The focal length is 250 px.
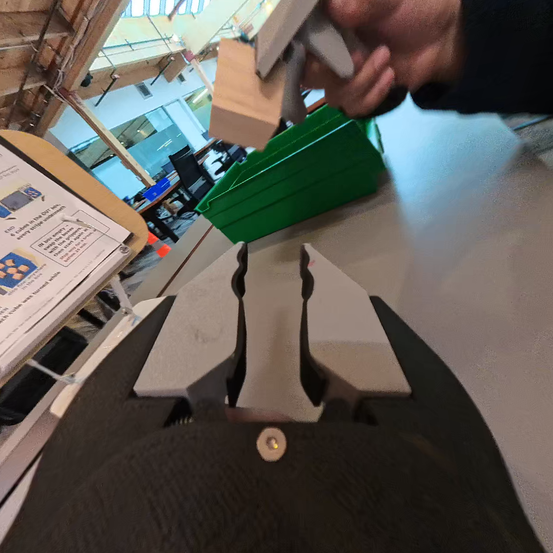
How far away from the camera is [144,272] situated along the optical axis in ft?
12.848

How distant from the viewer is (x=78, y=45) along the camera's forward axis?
3.998 m

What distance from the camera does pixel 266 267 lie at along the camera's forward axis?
0.365 metres

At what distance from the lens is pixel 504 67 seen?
205 millimetres

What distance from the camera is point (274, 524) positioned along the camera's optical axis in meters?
0.042

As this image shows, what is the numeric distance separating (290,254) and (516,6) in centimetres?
29.2

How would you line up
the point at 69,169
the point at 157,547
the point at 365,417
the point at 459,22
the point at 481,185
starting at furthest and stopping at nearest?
the point at 69,169 → the point at 481,185 → the point at 459,22 → the point at 365,417 → the point at 157,547

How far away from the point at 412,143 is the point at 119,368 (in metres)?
0.476

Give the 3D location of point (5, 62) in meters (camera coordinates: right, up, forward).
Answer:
(-4.329, 3.425, 3.879)

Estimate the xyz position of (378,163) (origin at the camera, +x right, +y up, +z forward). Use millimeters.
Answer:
(128, 144, 314)

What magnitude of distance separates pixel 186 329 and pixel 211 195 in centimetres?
43.3

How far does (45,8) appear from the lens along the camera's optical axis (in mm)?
3543

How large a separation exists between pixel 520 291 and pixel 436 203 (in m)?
0.132

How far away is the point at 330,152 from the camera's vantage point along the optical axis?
1.022 ft

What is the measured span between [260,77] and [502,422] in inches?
8.53

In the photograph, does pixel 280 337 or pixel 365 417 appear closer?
pixel 365 417

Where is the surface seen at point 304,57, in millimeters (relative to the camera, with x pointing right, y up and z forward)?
(23, 179, 200)

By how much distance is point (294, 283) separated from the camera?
0.303 metres

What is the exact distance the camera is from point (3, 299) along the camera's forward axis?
28.9cm

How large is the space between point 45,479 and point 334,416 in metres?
0.058

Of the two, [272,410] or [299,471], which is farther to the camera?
[272,410]

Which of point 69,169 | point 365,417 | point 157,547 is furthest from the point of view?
point 69,169

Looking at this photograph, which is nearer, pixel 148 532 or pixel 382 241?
pixel 148 532
